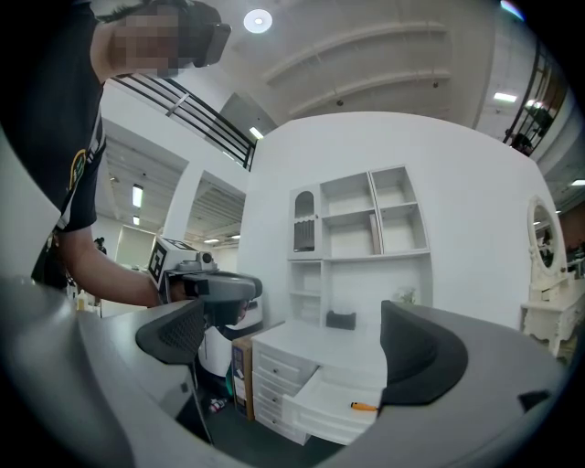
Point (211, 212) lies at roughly 289.2 centimeters from the camera.
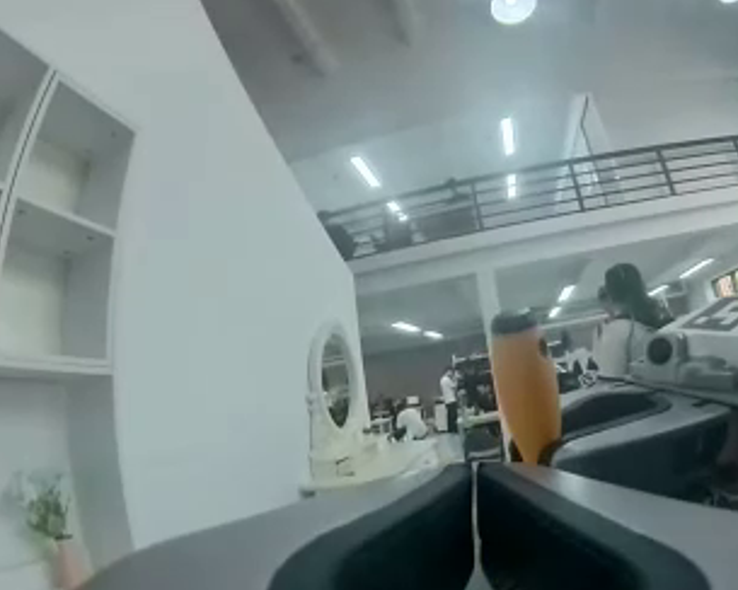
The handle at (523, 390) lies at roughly 13.7 centimeters from the camera.
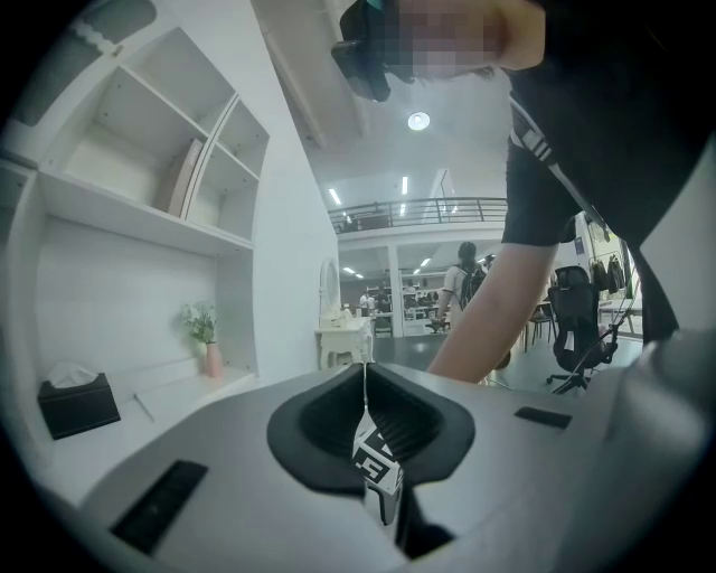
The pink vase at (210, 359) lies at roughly 46.0 centimeters from the camera.
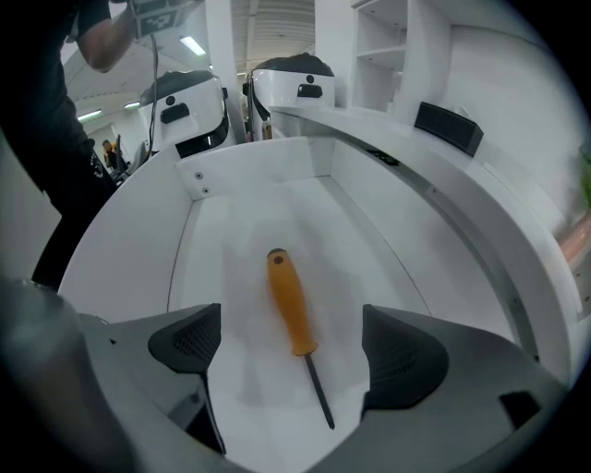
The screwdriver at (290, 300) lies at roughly 11.5 centimeters from the camera.
